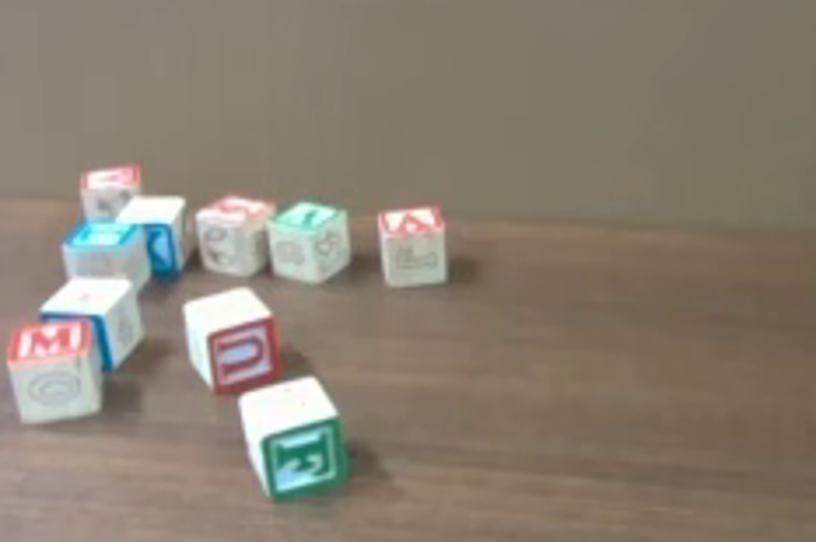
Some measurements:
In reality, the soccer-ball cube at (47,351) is 1.3 in wide.
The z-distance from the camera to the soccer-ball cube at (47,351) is 17.9 in.
